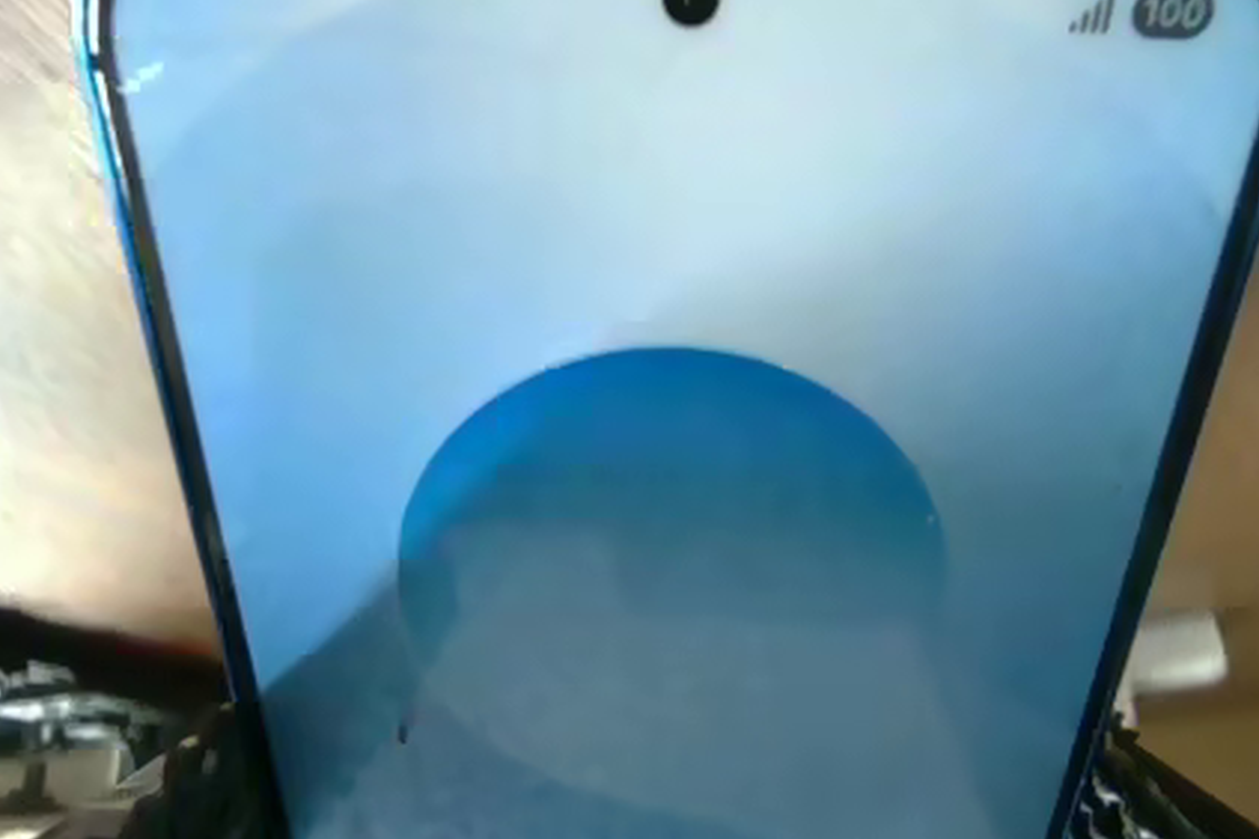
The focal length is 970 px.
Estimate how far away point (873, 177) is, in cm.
6.4
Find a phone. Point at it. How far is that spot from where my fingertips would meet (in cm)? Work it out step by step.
Where the fingertips would meet: pixel (679, 773), depth ≈ 9.5 cm
Phone: pixel (692, 221), depth ≈ 6.6 cm
Ahead = object depth - fingertip depth = 6.6 - 9.5 = -2.9 cm
Right of the fingertips ≈ 0.1 cm
Down from the fingertips ≈ -4.8 cm
Total distance = √(ahead² + right² + down²) = √((-2.9)² + 0.1² + (-4.8)²) = 5.6 cm
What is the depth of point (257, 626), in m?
0.082
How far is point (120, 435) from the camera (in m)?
0.285
